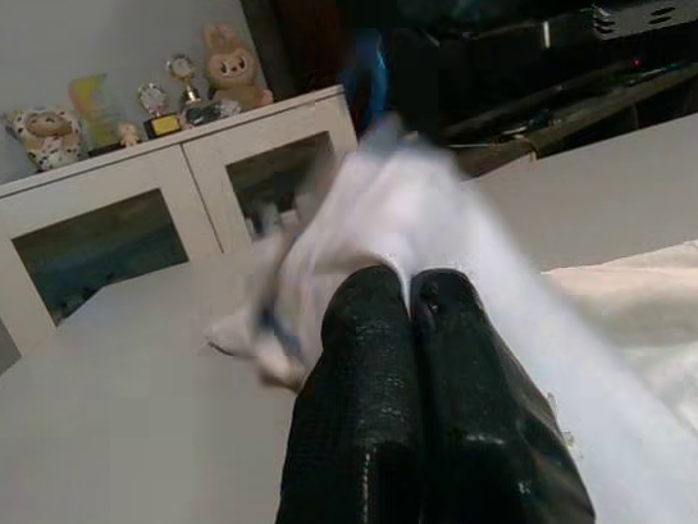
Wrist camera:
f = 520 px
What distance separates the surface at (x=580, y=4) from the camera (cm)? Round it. 11 cm
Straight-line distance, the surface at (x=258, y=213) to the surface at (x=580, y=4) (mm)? 984 mm
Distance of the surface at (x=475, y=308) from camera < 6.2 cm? no
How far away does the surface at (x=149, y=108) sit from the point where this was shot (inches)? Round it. 45 in
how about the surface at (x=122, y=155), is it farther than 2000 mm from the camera no
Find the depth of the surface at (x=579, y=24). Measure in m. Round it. 0.11 m
